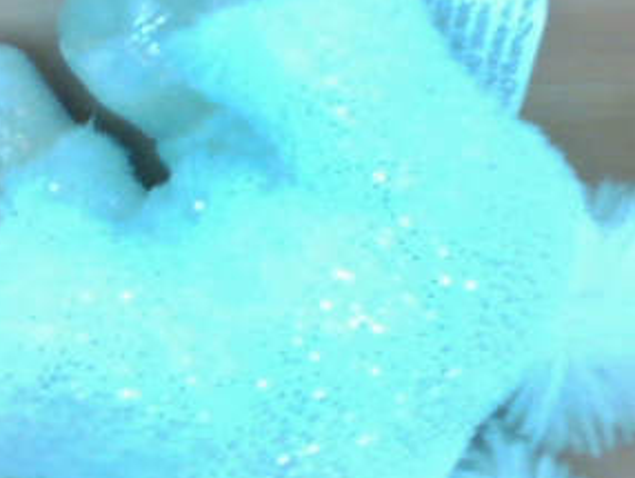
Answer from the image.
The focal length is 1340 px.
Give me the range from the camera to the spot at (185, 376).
~19.2 centimeters
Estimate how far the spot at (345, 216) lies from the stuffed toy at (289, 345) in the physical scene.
~2.0 centimeters
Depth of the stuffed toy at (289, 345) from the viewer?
~19.3 centimeters
